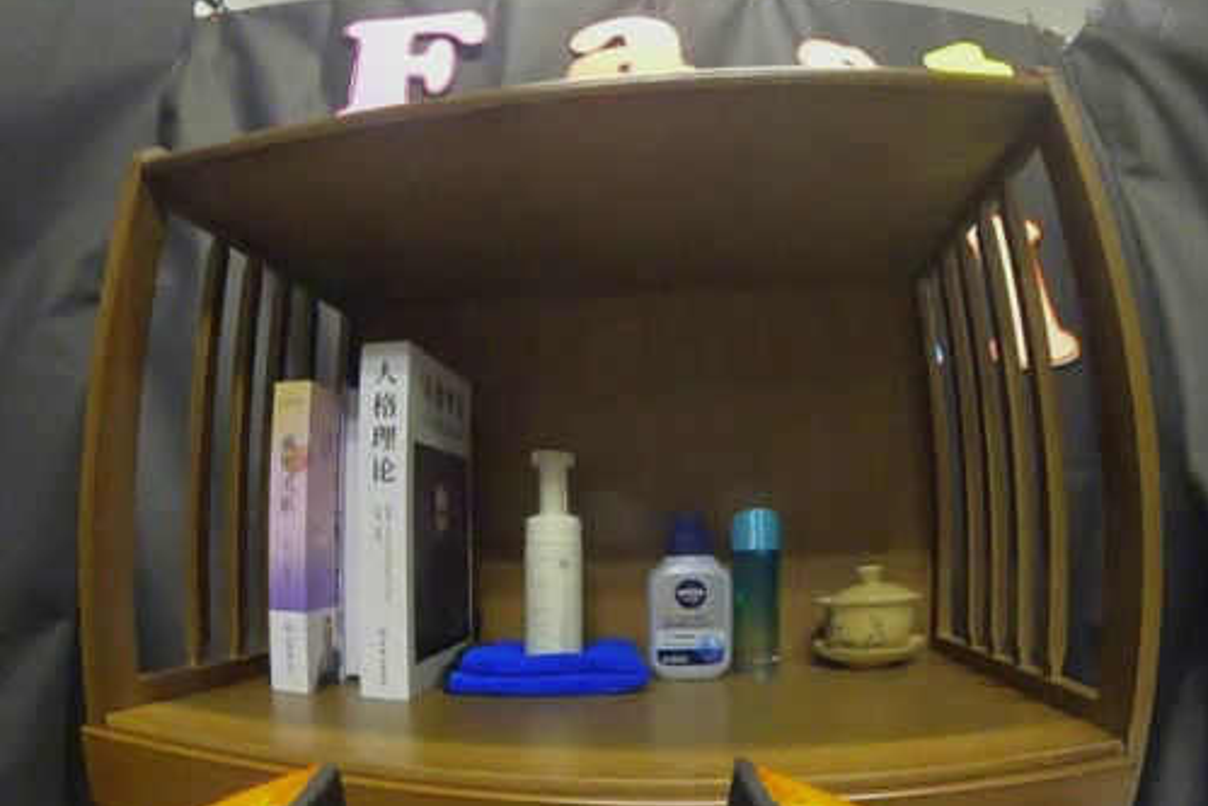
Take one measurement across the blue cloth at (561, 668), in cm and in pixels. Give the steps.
True size ≈ 12.6 cm
Opposite edges: (456, 668), (645, 668)
Size in pixels = 645 - 456 = 189 px
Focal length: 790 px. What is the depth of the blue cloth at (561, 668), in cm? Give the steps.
Depth = focal length × true size / size in pixels = 790 × 12.6 / 189 = 52.7 cm
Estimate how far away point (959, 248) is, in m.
0.539
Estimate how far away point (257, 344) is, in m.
0.589
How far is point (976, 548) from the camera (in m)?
0.529
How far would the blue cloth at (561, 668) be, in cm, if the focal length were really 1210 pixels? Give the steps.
Depth = focal length × true size / size in pixels = 1210 × 12.6 / 189 = 80.7 cm
